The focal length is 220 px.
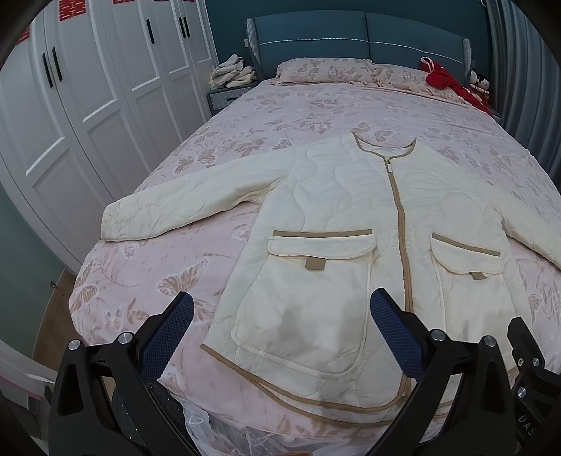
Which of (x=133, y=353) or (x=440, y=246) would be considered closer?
(x=133, y=353)

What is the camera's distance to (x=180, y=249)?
361mm

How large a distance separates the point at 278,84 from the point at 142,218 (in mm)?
1273

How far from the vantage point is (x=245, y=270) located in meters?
0.29

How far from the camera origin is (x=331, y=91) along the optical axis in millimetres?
981

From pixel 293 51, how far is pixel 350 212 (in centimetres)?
162.6

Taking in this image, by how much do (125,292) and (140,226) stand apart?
153 millimetres

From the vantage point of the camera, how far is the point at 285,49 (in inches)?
49.79

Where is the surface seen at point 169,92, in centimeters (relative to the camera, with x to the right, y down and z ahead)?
(-79.7, -97.0, 116.5)

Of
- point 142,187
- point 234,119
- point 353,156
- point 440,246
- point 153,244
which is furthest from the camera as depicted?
point 234,119

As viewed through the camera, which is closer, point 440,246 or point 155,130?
point 440,246

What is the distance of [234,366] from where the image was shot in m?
0.20

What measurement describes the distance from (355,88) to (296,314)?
1.26 metres

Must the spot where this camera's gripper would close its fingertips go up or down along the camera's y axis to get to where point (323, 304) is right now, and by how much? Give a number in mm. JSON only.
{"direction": "down", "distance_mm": 56}

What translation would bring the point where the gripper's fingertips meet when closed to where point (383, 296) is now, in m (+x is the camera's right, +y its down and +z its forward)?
(0.051, -0.001, -0.037)

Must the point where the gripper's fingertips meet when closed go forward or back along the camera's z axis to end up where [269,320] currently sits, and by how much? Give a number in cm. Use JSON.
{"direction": "forward", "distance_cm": 9.9}

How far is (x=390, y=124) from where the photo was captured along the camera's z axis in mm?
626

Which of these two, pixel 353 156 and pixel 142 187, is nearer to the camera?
pixel 353 156

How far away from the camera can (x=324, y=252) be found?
0.971 ft

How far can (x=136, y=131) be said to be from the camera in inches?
38.87

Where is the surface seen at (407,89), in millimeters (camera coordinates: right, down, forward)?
(816, -883, 992)

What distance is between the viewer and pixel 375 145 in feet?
1.67

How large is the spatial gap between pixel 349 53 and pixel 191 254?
175.1cm

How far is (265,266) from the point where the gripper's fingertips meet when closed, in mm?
165

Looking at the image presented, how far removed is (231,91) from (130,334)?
1926 mm

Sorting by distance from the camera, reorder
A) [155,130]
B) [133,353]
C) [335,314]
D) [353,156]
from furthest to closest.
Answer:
[155,130] → [353,156] → [335,314] → [133,353]

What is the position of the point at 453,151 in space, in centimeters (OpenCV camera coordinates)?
(55.1, -24.3, 49.0)
